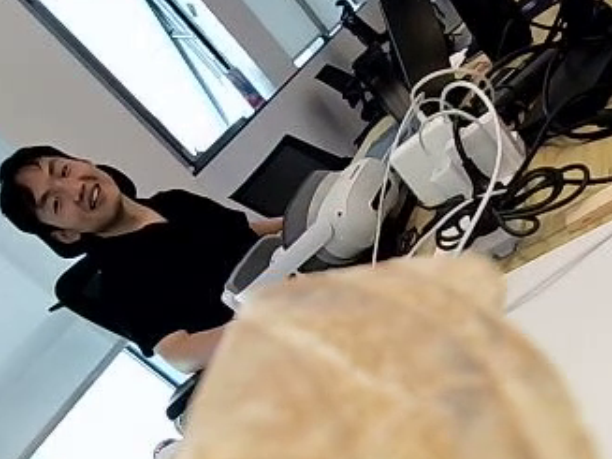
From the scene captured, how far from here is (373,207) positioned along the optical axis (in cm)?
71.2

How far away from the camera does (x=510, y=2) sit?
103.8 centimetres

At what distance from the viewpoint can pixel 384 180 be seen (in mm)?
723

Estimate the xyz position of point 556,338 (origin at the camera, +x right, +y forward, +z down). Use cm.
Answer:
(16.6, 35.5, 7.0)

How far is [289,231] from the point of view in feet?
2.44

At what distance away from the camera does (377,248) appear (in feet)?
2.29

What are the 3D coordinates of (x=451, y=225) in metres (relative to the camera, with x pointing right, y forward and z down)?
(0.143, 0.553, -0.004)

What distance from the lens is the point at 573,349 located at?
33.5 centimetres

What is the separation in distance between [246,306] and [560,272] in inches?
14.08

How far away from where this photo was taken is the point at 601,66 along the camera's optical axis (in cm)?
63.6

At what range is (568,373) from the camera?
323 millimetres

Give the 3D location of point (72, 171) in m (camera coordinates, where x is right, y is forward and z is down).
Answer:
(-0.453, 1.218, -0.104)

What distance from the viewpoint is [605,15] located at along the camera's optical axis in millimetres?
743
